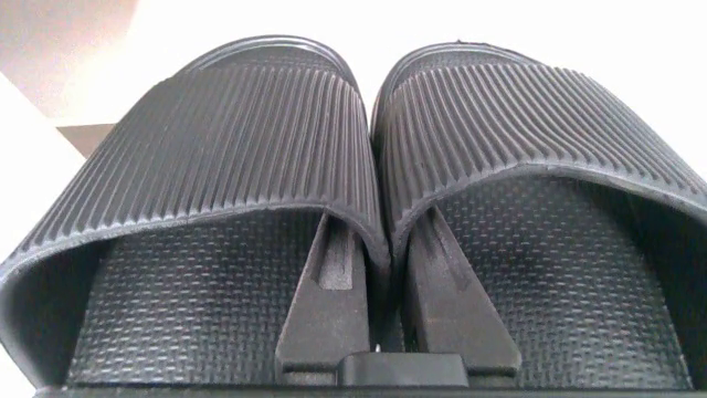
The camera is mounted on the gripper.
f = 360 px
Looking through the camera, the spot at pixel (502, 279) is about 14 centimeters away.
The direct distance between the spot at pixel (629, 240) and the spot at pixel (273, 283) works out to 14 centimeters.
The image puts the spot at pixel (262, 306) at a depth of 13 centimeters.
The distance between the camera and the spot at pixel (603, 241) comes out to 14 centimeters.
